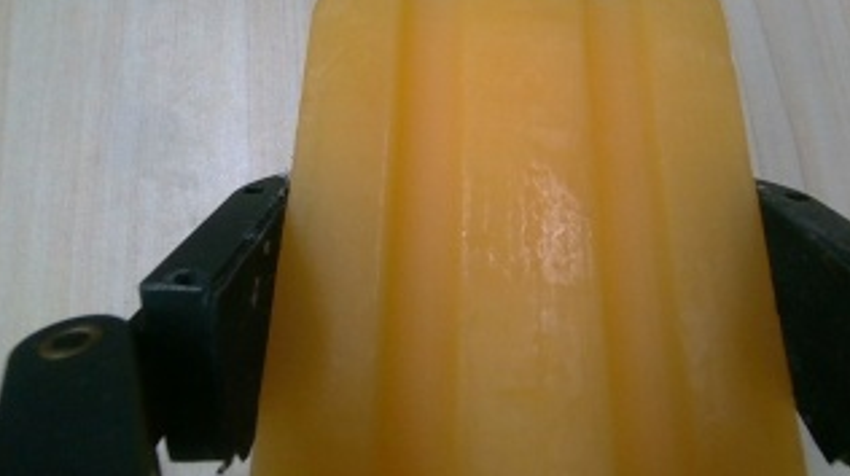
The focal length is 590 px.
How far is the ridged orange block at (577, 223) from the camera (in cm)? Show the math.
Actual size ≈ 6.5 cm
Edge pixels: (286, 223), (759, 223)
Size in pixels = 759 − 286 = 473 px
Depth = focal length × actual size ÷ size in pixels = 590 × 6.5 ÷ 473 = 8.1 cm
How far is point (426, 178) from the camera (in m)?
0.081
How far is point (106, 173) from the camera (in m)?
0.197
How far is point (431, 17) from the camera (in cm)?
8.9
